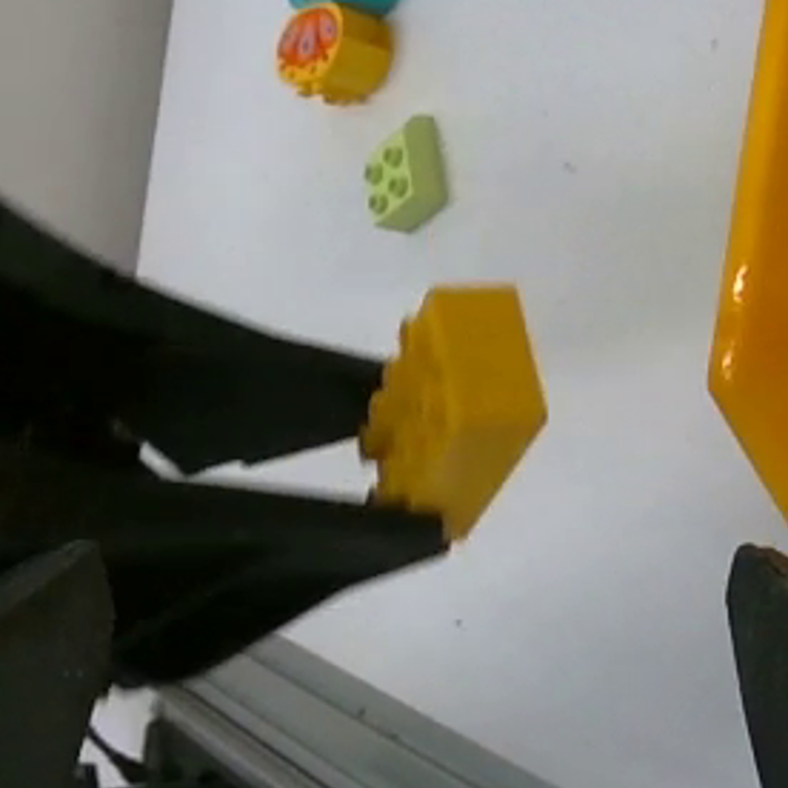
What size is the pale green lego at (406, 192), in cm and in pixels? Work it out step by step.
True span ≈ 4.4 cm
Edges: (397, 133), (413, 229)
Span in pixels = √((413 - 397)² + (229 - 133)²) = 97 px
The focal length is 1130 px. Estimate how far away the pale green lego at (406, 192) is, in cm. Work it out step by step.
Depth = focal length × true span / span in pixels = 1130 × 4.4 / 97 = 51.3 cm
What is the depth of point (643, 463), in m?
0.405
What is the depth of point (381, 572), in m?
0.246
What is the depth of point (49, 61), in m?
0.797
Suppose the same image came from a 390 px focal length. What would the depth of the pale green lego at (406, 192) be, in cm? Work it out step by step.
Depth = focal length × true span / span in pixels = 390 × 4.4 / 97 = 17.7 cm
